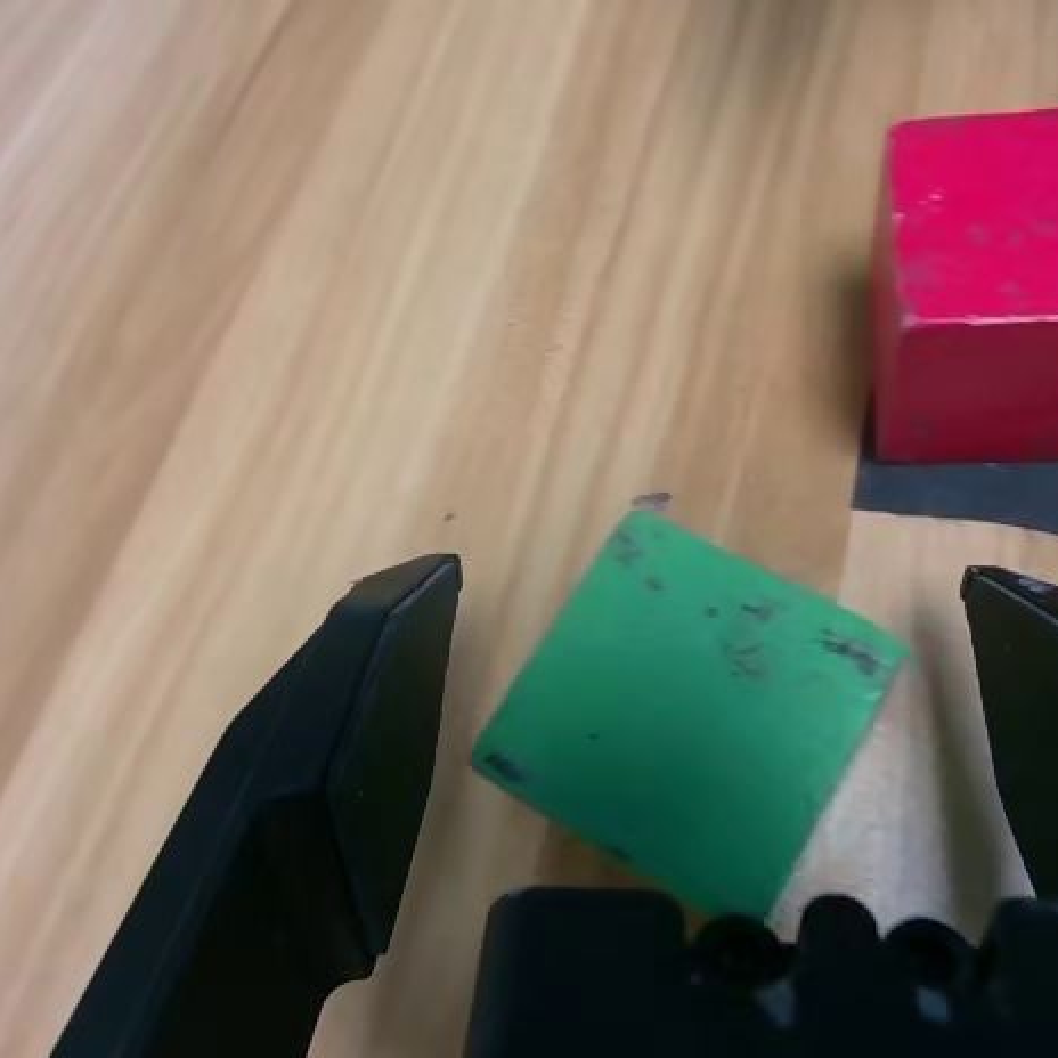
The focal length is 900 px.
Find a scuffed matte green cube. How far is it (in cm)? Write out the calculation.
Location: (687, 717)
Edge pixels: (545, 637), (830, 790)
Span in pixels = √((830 − 545)² + (790 − 637)²) = 323 px
True span ≈ 3.9 cm
Distance from the camera = focal length × true span ÷ span in pixels = 900 × 3.9 ÷ 323 = 10.9 cm
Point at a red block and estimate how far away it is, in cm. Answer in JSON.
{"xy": [1036, 295], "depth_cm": 12.5}
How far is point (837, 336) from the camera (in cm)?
17.5
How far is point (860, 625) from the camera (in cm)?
10.8
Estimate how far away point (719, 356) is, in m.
0.177
